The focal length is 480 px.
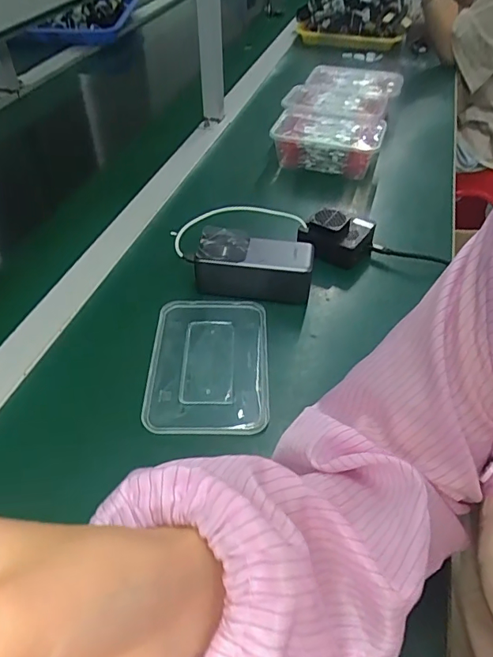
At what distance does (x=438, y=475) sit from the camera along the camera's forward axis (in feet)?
0.933

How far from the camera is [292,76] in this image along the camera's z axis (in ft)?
3.595

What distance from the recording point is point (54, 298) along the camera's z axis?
0.553 meters

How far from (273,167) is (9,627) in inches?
28.35

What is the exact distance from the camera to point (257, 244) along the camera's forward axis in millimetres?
543

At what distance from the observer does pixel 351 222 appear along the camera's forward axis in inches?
23.21

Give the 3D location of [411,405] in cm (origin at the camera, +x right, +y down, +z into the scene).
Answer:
(10.0, 4.7, 29.1)

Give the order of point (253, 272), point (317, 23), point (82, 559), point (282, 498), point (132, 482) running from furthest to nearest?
point (317, 23) → point (253, 272) → point (282, 498) → point (132, 482) → point (82, 559)

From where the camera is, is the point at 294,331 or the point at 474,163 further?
the point at 474,163

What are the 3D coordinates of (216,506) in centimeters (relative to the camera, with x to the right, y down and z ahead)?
(-1.1, 6.7, 18.0)

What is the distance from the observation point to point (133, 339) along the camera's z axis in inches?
20.93

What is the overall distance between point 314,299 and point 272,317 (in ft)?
0.164

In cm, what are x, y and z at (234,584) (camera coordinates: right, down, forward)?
(-0.4, 9.0, 16.9)

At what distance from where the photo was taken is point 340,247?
56.8cm

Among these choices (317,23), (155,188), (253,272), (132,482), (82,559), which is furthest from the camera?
(317,23)

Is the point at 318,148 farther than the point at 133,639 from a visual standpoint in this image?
Yes

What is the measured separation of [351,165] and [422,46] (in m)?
0.626

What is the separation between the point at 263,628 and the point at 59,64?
1.142 m

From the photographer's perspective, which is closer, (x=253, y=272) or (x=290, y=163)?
(x=253, y=272)

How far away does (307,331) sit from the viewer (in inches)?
20.74

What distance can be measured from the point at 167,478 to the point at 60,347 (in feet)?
1.122

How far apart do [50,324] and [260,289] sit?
234 millimetres

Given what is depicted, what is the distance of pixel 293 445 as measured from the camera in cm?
31.4
